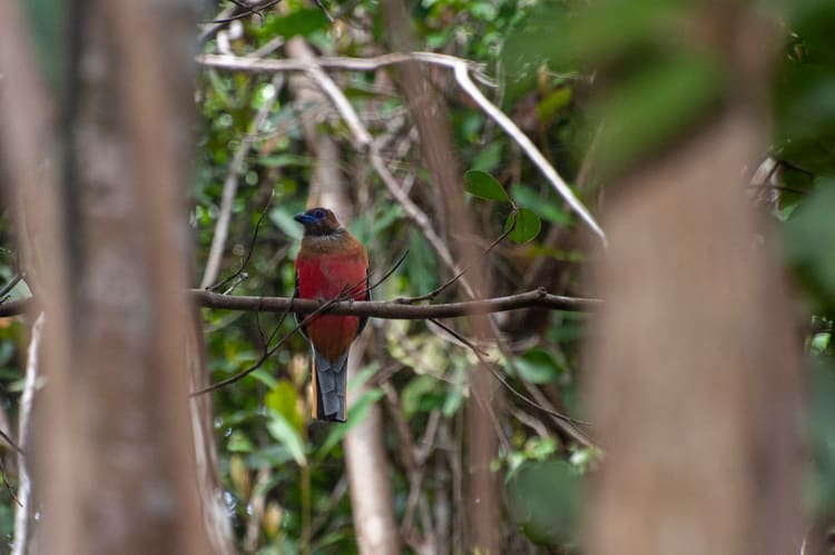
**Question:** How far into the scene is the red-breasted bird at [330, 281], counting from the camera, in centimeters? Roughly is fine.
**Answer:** Estimated at 266 centimeters.

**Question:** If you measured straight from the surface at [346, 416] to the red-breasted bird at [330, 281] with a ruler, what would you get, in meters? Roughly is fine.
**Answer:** That's roughly 0.20 meters.

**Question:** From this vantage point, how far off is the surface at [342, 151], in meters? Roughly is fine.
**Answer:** Roughly 3.19 meters from the viewpoint.

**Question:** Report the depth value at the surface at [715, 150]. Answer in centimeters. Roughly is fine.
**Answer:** Close to 111 centimeters.

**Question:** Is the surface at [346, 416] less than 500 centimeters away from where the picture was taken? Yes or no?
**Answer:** yes

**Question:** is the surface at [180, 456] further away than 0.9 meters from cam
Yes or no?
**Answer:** yes

